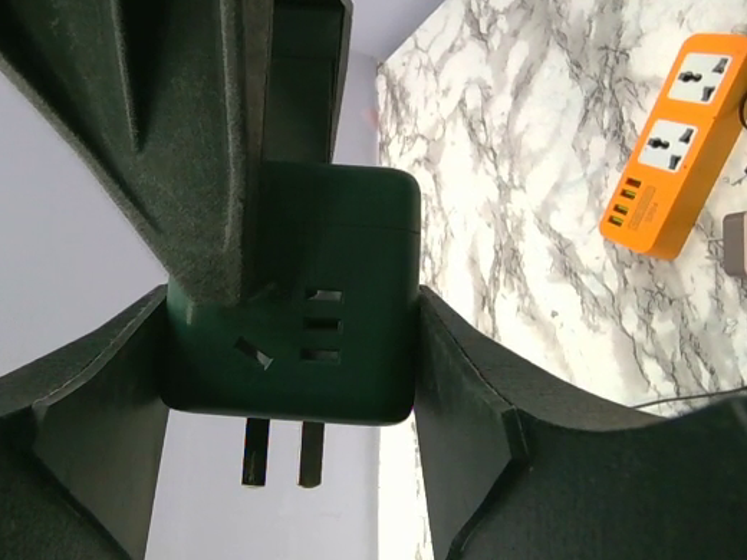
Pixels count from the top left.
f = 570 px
> Printed on a clear overhead transparency and flipped over, which side of the orange power strip seen at (680, 142) would the green plug cube seen at (342, 214) show up on, right or left?
Right.
> So that the arms' paths don't cross, which object should the right-hand arm in the image handle, the green plug cube seen at (342, 214) or the orange power strip seen at (680, 142)?
The orange power strip.
